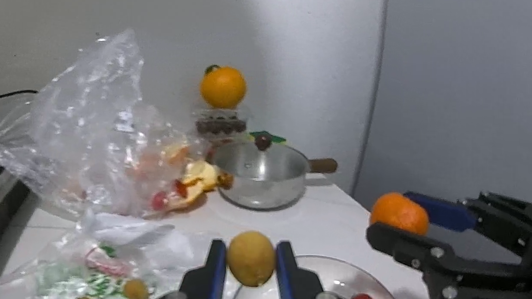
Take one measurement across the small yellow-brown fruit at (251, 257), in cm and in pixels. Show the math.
Physical size ~ 2.5 cm
Edges: (251, 231), (251, 287)
Size in pixels = 287 - 231 = 56 px
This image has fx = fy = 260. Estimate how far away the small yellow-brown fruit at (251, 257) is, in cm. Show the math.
Depth = focal length * physical size / size in pixels = 260 * 2.5 / 56 = 11.6 cm
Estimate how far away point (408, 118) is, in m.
0.48
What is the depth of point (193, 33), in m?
0.53
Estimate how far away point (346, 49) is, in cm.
68.5
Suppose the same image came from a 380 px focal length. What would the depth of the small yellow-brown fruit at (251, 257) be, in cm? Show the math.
Depth = focal length * physical size / size in pixels = 380 * 2.5 / 56 = 17.0 cm
